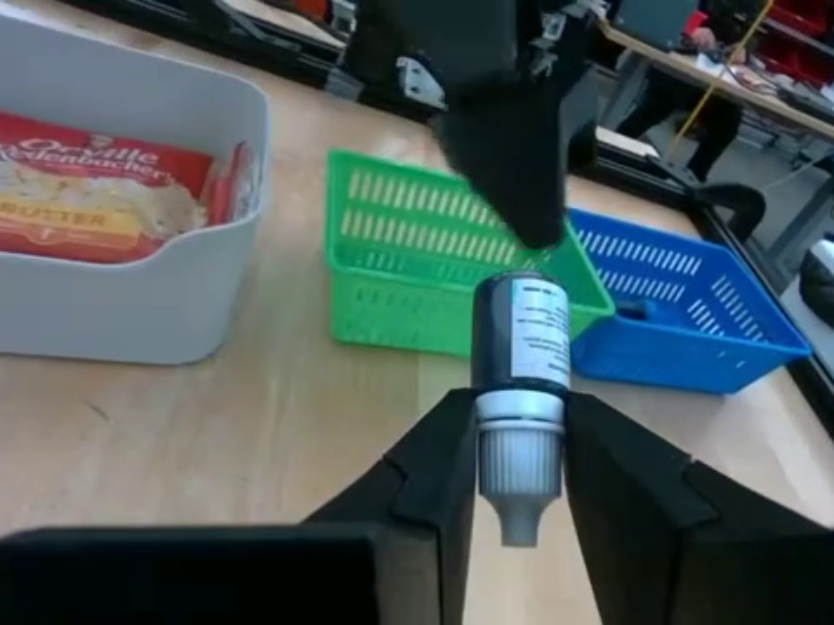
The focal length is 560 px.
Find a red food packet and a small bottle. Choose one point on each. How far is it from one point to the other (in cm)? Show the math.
Red food packet: at (25, 184), depth ≈ 22.4 cm
Small bottle: at (522, 313), depth ≈ 10.3 cm
Gap across the image ≈ 19.5 cm
Depth gap = 22.4 − 10.3 = 12.1 cm
Total distance = √(gap across the image² + depth gap²) = √(19.5² + 12.1²) = 22.9 cm
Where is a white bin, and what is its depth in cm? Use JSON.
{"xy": [139, 311], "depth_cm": 21.4}
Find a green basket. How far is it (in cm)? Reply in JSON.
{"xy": [417, 240], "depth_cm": 36.0}
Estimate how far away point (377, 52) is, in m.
0.503
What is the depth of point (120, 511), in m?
0.194
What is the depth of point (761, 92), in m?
2.110
